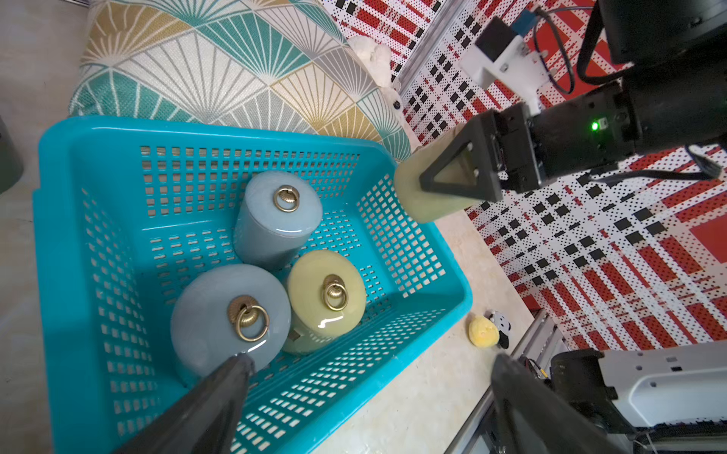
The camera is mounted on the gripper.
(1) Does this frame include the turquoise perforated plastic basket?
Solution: Yes
